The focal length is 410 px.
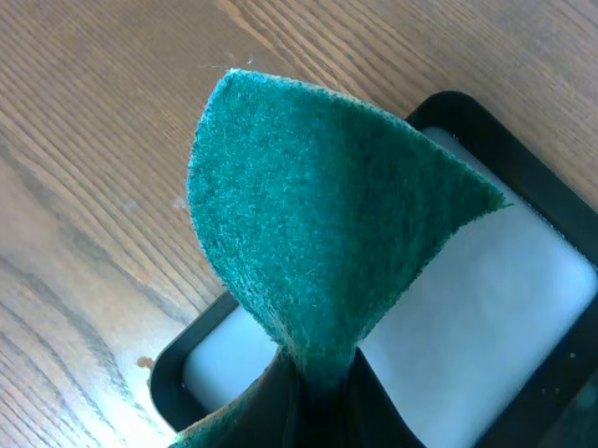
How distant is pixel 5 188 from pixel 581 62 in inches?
17.17

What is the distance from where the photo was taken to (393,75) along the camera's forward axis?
0.992ft

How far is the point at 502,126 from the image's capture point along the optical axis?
27.1 cm

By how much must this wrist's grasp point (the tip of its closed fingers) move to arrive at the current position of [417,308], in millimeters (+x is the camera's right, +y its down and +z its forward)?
(76, 23, 172)

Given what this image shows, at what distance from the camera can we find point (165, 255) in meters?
0.276

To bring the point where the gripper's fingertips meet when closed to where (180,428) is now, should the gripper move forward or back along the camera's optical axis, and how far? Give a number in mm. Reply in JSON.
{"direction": "forward", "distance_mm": 150}

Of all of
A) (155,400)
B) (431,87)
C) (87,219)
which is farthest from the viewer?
(431,87)

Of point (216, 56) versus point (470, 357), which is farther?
point (216, 56)

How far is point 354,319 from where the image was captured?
0.257 ft

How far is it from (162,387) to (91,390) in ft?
0.152

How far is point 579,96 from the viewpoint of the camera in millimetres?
301

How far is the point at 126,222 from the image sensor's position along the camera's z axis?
28.0 centimetres

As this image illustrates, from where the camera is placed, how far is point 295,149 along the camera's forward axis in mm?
81

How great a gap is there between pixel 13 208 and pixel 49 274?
0.173 feet

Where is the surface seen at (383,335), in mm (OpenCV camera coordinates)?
(56, 73, 264)

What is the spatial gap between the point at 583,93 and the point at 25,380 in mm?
443

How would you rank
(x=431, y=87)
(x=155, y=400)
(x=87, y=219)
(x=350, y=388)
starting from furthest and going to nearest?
(x=431, y=87) > (x=87, y=219) > (x=155, y=400) > (x=350, y=388)

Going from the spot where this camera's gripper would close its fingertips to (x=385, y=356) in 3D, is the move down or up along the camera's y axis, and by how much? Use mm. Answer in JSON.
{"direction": "down", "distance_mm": 53}

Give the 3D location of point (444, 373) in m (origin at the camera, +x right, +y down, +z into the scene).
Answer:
(0.095, 0.098, 0.258)

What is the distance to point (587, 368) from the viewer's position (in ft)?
0.842

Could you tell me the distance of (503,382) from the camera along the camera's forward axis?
0.839ft

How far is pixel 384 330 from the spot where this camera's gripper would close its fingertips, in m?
0.181

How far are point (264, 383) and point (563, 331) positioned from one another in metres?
0.268

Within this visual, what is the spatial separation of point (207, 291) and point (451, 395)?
173 millimetres

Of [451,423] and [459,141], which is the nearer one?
[451,423]

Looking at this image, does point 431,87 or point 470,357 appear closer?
point 470,357

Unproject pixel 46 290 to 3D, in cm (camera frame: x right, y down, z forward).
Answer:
(-16.4, 4.3, 27.1)
